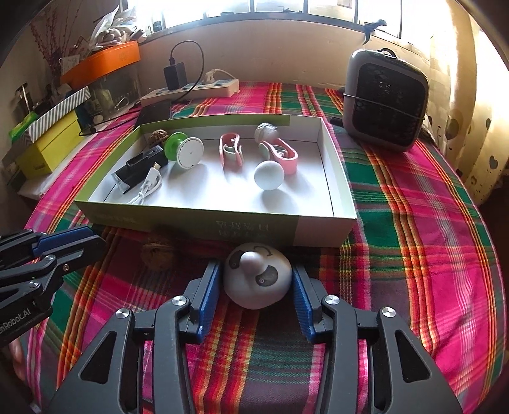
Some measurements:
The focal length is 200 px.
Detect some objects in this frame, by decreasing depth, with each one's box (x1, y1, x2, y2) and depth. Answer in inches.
white cable: [203, 69, 236, 84]; 14.5 in
black power adapter: [164, 57, 187, 91]; 13.8 in
white power strip: [140, 79, 240, 107]; 13.6 in
pink clip: [219, 133, 243, 168]; 7.7 in
pink clip: [259, 138, 298, 175]; 7.4 in
black plastic device: [112, 145, 168, 193]; 7.0 in
white cable: [127, 163, 162, 205]; 6.9 in
gray portable fan heater: [343, 50, 429, 152]; 6.6 in
white ball: [254, 161, 285, 190]; 6.3 in
shallow cardboard box: [75, 114, 356, 247]; 6.2 in
white ball: [240, 251, 265, 276]; 4.1 in

